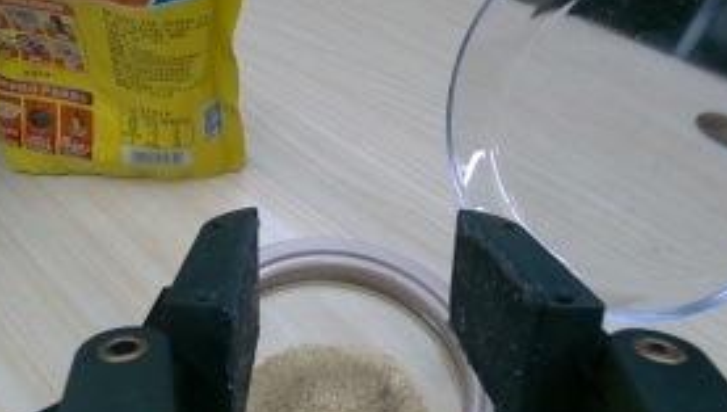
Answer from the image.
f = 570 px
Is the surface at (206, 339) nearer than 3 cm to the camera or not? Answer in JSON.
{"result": false}
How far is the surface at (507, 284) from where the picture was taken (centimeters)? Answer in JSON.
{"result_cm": 8.2}
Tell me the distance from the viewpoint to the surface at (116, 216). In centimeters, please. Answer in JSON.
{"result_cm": 27.0}
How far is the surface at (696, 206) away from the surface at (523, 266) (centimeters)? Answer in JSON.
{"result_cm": 6.2}
